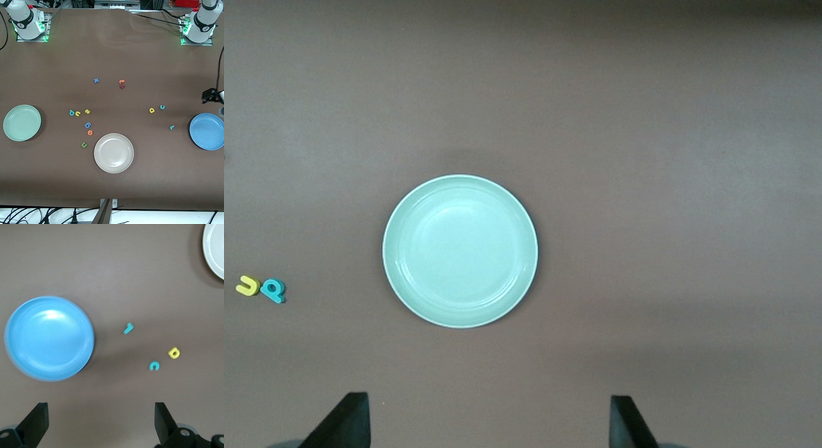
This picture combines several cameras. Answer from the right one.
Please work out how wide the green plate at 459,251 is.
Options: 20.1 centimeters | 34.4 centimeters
20.1 centimeters
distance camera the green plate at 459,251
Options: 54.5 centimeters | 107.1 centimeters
54.5 centimeters
